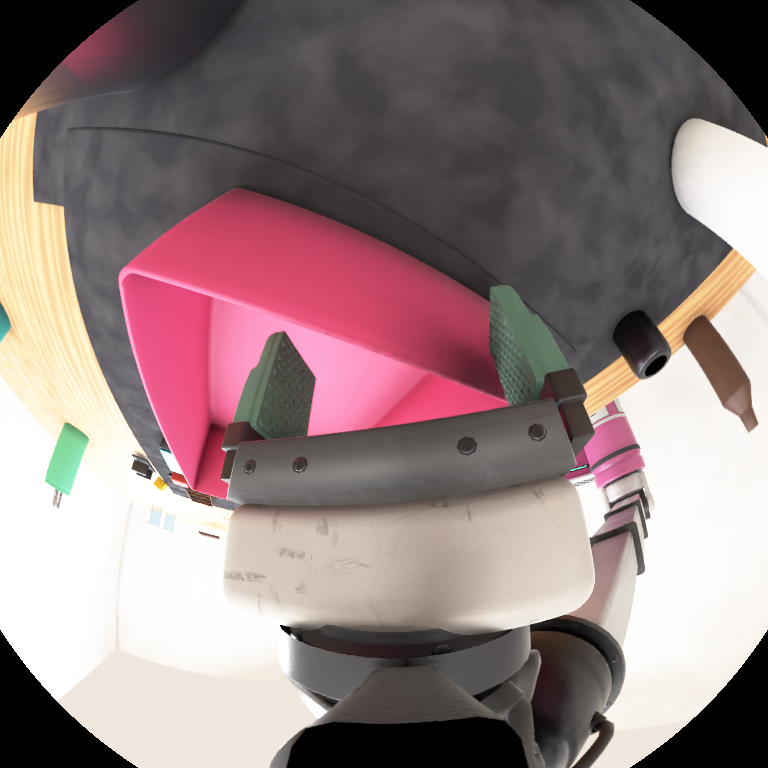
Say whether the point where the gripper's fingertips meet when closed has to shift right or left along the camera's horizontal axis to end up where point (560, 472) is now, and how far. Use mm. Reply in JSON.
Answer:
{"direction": "right", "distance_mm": 38}

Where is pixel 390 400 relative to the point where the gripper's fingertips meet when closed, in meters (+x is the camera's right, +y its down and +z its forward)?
(0.004, 0.041, 0.182)

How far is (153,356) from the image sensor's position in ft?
0.373

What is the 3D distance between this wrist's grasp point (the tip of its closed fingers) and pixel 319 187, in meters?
0.109

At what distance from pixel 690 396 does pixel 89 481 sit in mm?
4209

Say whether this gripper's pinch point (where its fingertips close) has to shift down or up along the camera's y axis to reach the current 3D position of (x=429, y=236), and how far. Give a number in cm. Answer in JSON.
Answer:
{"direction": "up", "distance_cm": 7.8}

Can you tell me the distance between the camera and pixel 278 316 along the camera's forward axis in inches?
3.37

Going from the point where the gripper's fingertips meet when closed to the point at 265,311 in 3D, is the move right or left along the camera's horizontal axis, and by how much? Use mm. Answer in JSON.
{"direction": "left", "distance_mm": 43}

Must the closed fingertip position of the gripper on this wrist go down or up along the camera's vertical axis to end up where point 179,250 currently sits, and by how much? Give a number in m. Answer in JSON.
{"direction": "up", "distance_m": 0.029}

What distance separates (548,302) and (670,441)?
1798 millimetres

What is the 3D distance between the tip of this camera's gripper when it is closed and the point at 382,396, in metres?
0.180

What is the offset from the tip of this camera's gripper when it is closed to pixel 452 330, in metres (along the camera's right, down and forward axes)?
(0.032, -0.005, 0.009)

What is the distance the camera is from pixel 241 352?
0.243 meters

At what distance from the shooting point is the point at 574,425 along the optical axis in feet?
0.205

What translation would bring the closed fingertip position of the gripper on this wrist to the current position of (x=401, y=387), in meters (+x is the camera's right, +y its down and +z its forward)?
(0.015, 0.026, 0.163)

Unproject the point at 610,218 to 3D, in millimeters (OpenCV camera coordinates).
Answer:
(179, -131, 136)

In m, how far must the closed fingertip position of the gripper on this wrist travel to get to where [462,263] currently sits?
0.101

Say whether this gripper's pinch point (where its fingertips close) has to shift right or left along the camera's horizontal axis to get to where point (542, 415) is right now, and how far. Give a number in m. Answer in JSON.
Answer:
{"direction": "right", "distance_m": 0.036}

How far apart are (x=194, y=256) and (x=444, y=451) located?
0.354 feet

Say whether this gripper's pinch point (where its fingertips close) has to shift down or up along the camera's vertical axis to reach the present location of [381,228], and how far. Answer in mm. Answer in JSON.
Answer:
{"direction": "up", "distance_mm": 81}
